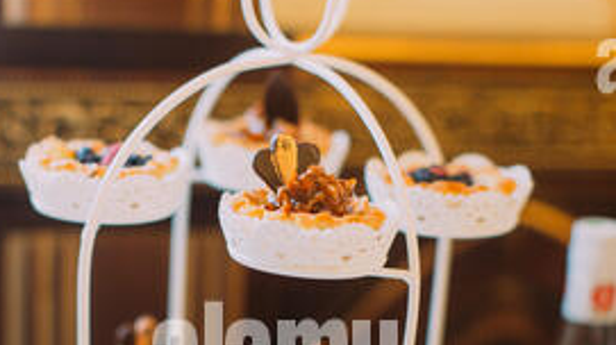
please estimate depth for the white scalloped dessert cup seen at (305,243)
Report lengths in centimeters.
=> 81.7 cm
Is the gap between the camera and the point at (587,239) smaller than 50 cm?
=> nope
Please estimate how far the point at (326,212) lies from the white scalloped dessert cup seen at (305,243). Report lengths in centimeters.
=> 3.0 cm
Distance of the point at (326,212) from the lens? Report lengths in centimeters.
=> 84.0 cm
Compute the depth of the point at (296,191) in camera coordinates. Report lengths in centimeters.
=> 85.0 cm
